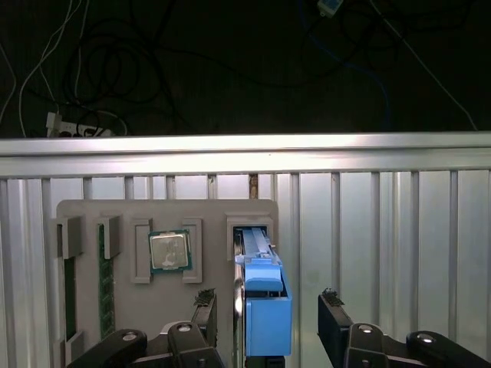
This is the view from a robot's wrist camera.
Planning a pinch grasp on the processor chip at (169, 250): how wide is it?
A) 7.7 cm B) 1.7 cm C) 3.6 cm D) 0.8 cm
C)
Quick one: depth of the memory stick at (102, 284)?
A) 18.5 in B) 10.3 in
B)
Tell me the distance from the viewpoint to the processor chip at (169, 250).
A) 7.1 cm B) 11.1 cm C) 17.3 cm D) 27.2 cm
D)
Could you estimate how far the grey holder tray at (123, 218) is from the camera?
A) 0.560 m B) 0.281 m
B)
